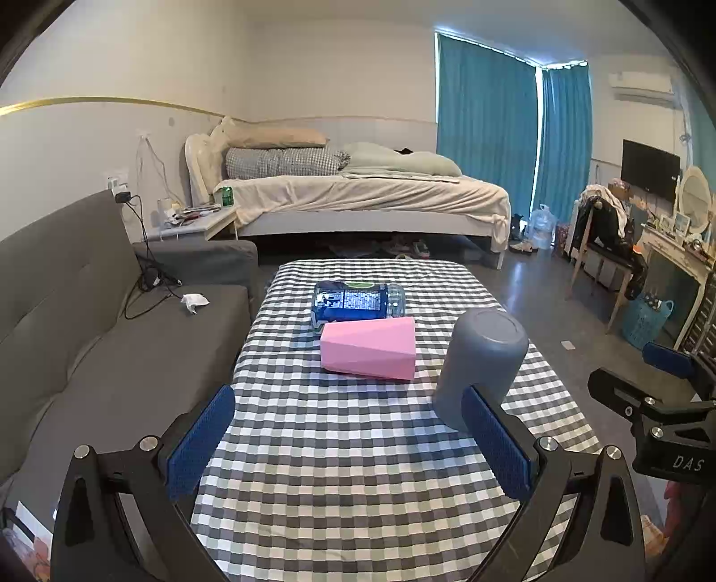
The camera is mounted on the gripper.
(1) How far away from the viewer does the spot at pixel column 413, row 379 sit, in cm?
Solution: About 27.2 cm
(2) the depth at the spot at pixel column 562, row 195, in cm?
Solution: About 252.6 cm
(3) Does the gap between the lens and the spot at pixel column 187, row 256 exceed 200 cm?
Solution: No
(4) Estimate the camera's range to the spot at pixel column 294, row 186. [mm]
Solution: About 1556 mm
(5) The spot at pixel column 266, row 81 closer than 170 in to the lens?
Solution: Yes
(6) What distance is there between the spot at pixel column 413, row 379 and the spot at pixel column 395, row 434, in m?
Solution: About 0.063 m
